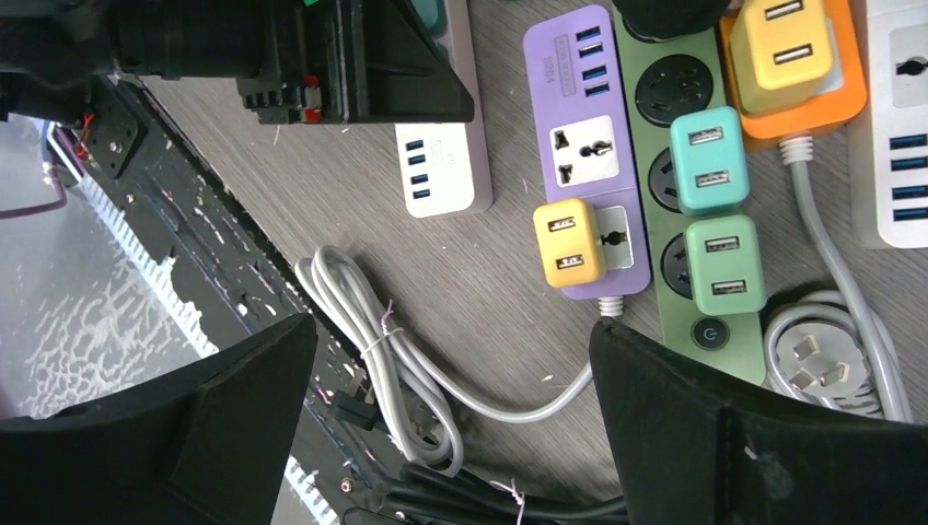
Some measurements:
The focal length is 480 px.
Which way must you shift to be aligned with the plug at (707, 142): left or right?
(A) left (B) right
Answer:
B
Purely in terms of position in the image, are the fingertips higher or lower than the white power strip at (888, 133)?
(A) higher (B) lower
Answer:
B
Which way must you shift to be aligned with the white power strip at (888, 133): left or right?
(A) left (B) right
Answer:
B
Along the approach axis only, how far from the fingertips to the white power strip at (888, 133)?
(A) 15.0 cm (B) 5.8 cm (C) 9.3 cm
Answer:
C
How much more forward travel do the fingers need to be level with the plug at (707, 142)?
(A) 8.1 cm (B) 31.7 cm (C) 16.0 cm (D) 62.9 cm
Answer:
A
